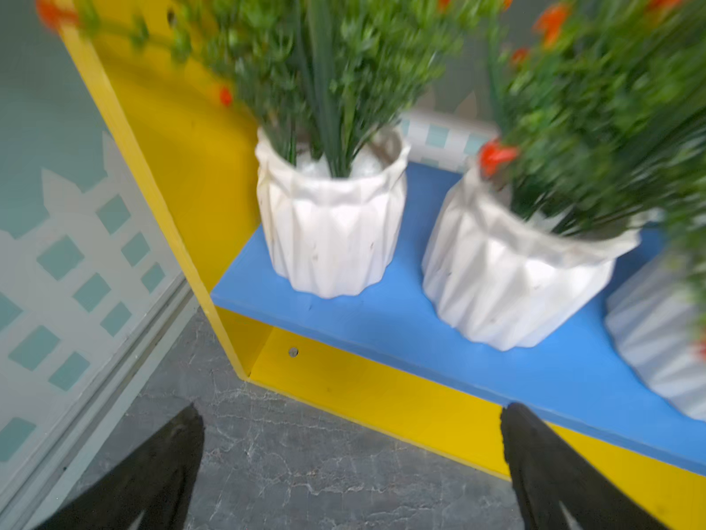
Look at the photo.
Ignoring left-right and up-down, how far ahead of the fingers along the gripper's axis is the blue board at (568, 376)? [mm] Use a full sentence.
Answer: The gripper's remaining advance to be level with the blue board is 63 mm.
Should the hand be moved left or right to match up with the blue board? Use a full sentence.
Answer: To grasp the blue board, the jaws have to slide right.
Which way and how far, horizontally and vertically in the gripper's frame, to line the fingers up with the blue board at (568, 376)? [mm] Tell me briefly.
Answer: Shift 128 mm to the right and 49 mm down.
